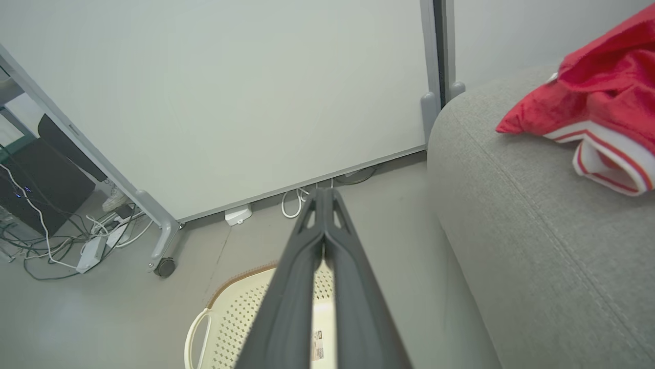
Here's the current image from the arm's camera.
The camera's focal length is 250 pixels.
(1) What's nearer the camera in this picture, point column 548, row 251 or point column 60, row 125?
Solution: point column 548, row 251
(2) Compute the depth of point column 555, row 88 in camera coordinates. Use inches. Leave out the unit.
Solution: 8.8
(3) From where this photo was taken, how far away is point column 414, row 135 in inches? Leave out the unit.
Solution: 29.4
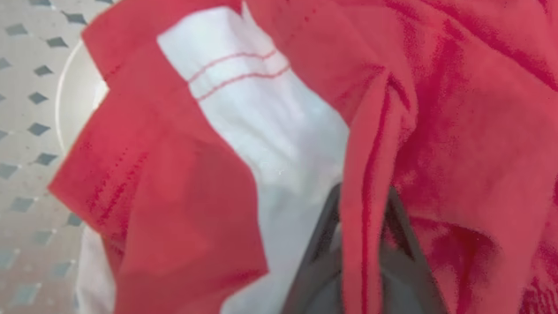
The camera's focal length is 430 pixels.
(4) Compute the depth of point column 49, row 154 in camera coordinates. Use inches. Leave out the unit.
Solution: 7.2
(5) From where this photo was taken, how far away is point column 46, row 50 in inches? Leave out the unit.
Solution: 6.3
